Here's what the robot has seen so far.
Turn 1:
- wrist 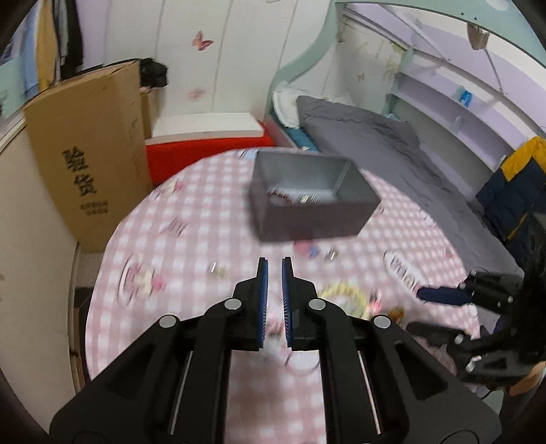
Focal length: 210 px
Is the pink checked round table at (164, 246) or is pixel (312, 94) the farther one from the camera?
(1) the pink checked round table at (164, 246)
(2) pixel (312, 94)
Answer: (2) pixel (312, 94)
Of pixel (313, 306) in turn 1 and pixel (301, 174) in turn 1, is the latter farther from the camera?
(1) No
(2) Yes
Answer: (2) Yes
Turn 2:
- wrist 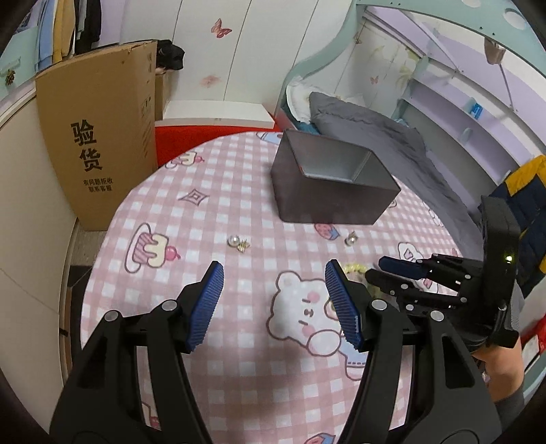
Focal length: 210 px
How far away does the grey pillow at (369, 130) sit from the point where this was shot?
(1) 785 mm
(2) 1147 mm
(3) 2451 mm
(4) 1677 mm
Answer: (2) 1147 mm
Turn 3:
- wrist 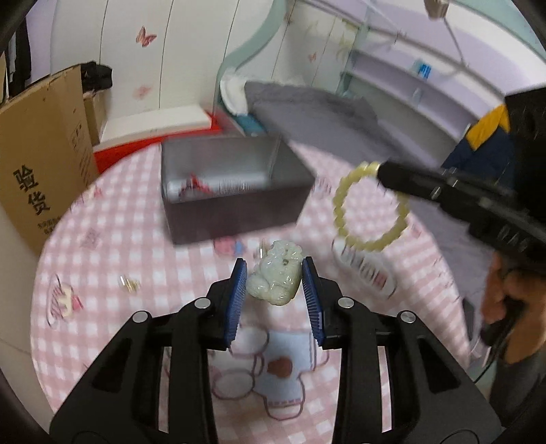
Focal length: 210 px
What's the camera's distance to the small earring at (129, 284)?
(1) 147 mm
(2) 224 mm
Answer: (1) 147 mm
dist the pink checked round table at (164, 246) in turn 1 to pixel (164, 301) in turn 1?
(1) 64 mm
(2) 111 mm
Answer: (1) 64 mm
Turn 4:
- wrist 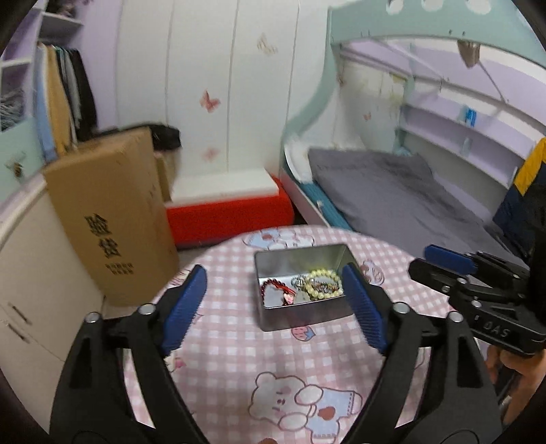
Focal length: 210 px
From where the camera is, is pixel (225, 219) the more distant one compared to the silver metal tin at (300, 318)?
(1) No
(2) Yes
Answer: (2) Yes
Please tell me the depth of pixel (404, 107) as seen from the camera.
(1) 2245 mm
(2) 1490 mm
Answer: (2) 1490 mm
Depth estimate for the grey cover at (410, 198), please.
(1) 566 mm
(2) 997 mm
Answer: (2) 997 mm
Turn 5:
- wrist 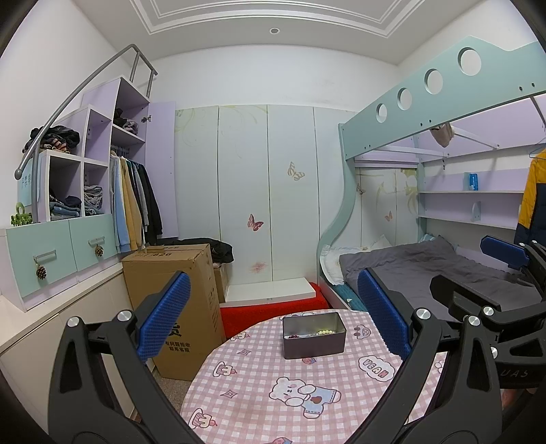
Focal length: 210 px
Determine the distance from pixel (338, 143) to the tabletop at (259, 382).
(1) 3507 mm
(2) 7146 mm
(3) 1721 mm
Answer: (3) 1721 mm
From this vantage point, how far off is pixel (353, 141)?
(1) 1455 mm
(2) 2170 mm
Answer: (1) 1455 mm
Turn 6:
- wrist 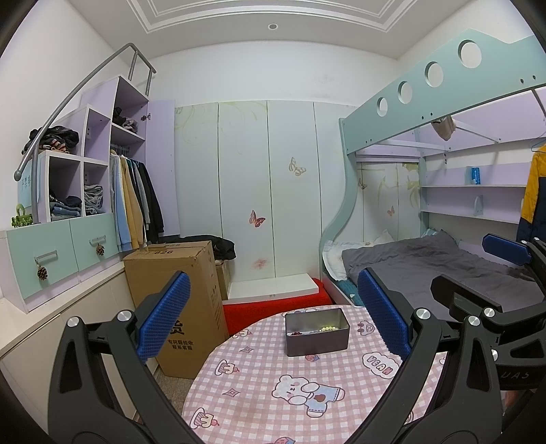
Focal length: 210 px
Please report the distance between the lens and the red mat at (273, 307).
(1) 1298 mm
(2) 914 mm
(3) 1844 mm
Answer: (1) 1298 mm
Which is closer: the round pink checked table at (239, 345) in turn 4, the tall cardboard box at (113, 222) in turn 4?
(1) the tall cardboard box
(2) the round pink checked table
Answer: (2) the round pink checked table
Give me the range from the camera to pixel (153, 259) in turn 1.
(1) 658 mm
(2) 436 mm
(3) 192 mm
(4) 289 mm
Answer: (3) 192 mm
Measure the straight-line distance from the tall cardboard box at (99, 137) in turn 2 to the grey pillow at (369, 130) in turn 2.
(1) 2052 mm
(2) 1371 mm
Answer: (2) 1371 mm
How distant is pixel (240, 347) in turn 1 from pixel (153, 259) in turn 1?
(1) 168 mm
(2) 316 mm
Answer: (1) 168 mm
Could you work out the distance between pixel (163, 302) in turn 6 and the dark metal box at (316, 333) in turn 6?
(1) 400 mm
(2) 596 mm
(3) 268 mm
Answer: (1) 400 mm
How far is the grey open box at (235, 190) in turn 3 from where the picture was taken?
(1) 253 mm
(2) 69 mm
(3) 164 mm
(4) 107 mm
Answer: (3) 164 mm
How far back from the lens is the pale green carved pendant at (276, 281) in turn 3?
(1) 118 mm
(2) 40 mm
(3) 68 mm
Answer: (1) 118 mm
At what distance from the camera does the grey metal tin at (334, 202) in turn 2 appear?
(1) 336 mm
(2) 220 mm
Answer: (2) 220 mm
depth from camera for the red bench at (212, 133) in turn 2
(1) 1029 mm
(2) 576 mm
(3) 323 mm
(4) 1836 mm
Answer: (1) 1029 mm
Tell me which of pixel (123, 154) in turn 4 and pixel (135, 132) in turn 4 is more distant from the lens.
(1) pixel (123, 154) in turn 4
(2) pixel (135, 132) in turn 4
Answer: (2) pixel (135, 132) in turn 4
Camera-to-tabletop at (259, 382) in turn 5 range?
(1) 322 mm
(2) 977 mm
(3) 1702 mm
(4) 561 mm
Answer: (1) 322 mm
